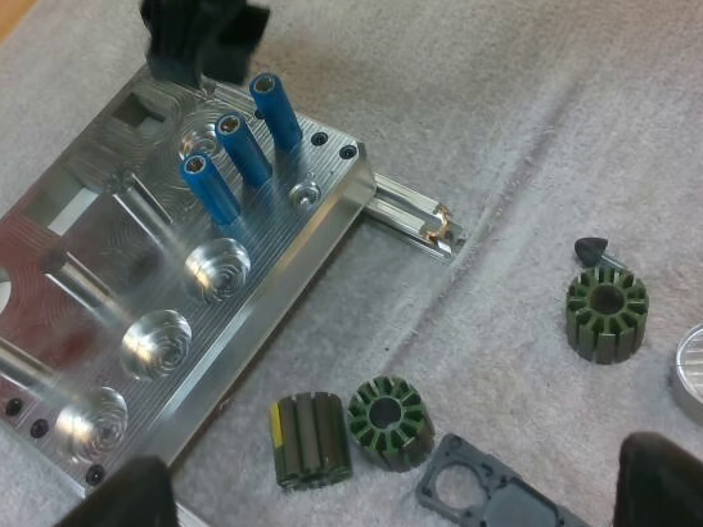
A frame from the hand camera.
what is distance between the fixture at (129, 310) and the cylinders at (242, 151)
The actual distance between the fixture at (129, 310) and the cylinders at (242, 151) is close to 10.6 centimeters.
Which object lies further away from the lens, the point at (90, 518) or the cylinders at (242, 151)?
Of the point at (90, 518) and the cylinders at (242, 151), the one farther from the camera is the cylinders at (242, 151).
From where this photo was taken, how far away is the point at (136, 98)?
Seen from the camera, the point at (136, 98) lies at a depth of 50.2 centimeters.
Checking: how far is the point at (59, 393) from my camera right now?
The camera is separated from the point at (59, 393) by 41.1 centimeters.
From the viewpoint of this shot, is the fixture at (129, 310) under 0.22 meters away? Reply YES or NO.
NO
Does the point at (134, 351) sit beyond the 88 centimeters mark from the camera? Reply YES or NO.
NO
